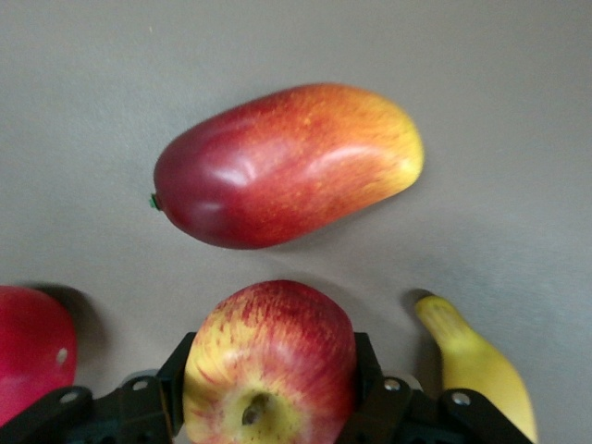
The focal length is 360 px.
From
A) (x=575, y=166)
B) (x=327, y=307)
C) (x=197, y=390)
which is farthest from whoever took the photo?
(x=575, y=166)

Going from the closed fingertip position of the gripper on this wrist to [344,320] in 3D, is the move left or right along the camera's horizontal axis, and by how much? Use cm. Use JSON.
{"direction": "right", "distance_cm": 2.9}

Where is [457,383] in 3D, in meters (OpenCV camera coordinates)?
(0.077, 0.077, 0.173)

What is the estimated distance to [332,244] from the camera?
0.197m

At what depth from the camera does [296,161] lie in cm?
14.0

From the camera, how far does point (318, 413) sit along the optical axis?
12.0 centimetres

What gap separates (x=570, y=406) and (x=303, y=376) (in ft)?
0.560

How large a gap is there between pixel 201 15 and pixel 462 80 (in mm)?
146

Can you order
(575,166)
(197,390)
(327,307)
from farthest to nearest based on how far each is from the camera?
(575,166) → (327,307) → (197,390)

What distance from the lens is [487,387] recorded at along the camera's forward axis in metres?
0.167

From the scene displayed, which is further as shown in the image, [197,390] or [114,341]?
[114,341]

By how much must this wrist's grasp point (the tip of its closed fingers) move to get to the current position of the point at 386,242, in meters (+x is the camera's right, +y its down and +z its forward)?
(0.058, -0.053, 0.031)

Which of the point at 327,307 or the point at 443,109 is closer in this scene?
the point at 327,307

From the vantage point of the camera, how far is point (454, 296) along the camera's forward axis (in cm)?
19.5

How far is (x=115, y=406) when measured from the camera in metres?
0.106

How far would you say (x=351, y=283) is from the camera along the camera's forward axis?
197 mm

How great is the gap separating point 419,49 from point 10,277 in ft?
0.860

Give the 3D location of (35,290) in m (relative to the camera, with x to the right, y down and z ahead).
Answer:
(-0.138, 0.034, 0.186)

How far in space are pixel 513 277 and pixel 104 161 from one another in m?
0.235

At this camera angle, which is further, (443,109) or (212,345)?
(443,109)

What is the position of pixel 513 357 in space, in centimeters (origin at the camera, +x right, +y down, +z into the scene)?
(11.8, 7.2, 19.5)

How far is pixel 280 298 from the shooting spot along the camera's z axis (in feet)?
0.461

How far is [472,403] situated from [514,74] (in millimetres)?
170

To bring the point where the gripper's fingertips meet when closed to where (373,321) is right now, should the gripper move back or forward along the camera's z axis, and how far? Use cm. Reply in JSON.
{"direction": "forward", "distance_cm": 3.4}

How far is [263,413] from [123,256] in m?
0.126

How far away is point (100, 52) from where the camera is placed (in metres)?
0.198

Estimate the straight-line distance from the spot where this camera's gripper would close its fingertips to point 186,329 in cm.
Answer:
6.6
